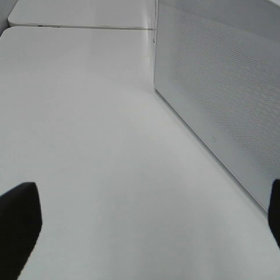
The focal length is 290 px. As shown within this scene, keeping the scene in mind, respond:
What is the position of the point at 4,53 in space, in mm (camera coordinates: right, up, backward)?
(-280, 181, -616)

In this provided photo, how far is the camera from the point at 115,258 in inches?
13.47

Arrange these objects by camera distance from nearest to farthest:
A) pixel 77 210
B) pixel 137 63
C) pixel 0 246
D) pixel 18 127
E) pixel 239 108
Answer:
pixel 0 246
pixel 239 108
pixel 77 210
pixel 18 127
pixel 137 63

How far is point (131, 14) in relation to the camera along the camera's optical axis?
2.322 ft

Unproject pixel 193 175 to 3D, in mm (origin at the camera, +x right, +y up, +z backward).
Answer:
(77, -50, -409)

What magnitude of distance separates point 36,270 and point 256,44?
33.6cm

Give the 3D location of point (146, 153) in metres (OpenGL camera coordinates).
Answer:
(0.009, -0.021, -0.437)

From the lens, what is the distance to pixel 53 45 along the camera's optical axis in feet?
2.067

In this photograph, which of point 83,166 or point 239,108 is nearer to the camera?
point 239,108

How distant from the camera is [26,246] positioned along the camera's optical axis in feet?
0.368

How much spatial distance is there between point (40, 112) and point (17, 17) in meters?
0.352

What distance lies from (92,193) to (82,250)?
0.073 metres

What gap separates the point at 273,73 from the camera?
0.266 metres

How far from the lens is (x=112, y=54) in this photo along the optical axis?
603mm

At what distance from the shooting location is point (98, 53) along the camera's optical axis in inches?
23.92

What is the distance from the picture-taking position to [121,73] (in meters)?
0.562

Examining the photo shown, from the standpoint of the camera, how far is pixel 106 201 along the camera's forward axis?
1.276 ft

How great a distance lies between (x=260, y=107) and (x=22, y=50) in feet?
1.696

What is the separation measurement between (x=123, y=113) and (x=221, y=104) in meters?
0.187

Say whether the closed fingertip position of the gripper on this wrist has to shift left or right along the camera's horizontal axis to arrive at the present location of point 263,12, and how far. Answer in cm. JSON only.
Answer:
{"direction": "right", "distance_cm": 10.4}

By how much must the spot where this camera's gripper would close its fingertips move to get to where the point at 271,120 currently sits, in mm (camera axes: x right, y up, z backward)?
(130, 47, -171)

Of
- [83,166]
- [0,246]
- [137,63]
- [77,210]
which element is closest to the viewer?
[0,246]

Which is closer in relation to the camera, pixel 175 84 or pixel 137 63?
pixel 175 84

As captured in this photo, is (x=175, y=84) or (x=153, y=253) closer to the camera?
(x=153, y=253)

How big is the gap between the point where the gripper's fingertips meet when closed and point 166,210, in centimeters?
26.5

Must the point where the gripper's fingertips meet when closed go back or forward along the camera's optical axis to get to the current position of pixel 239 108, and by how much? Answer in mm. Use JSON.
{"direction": "forward", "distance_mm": 211}

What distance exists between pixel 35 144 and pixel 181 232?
256 millimetres
